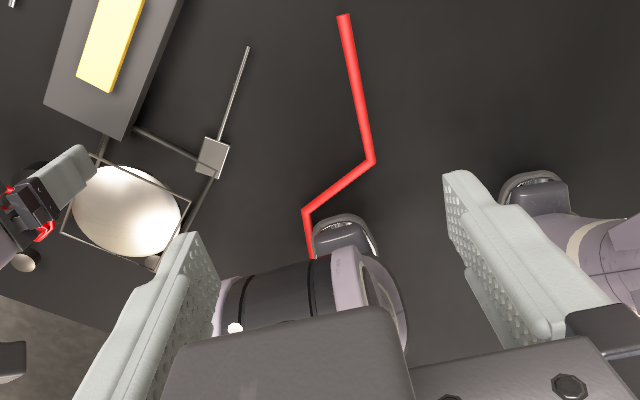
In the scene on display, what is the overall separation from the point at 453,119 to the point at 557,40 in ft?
0.52

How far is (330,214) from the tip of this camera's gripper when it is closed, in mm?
469

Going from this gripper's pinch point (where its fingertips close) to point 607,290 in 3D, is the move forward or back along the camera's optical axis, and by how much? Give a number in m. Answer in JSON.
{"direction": "forward", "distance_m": 0.229}

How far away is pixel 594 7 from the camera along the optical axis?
497 millimetres

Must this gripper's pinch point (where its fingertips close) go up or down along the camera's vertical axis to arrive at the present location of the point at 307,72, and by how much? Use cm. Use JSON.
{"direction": "up", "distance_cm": 18.0}

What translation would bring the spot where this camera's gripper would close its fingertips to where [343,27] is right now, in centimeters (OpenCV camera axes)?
(2.7, -22.2, 32.6)

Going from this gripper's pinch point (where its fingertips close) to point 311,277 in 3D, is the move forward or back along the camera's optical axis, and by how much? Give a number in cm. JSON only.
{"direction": "forward", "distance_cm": 7.9}

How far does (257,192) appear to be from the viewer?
1.980 ft

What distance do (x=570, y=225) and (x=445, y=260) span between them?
8.99 inches

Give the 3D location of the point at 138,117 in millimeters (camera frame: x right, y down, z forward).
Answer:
(-247, -112, 543)

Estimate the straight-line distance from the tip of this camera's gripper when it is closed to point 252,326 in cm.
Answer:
9.5

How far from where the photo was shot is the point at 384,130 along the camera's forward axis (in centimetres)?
56.4

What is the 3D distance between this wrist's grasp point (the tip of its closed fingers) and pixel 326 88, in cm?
40.9

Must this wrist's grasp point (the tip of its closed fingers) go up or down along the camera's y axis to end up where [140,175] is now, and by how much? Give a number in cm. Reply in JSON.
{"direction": "up", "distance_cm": 4.3}

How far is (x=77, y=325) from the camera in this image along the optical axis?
165.3 cm

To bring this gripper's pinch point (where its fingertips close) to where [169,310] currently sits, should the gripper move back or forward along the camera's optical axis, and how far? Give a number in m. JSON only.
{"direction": "back", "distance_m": 0.041}

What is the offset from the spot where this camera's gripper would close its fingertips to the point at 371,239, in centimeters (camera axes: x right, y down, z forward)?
(8.0, 5.0, 47.3)

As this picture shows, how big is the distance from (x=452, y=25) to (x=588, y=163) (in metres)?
0.30

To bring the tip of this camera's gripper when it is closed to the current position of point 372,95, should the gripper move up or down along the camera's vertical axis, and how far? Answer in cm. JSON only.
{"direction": "up", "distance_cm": 15.4}

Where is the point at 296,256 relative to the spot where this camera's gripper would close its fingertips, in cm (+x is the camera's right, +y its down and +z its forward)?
(-4.1, 8.1, 50.5)
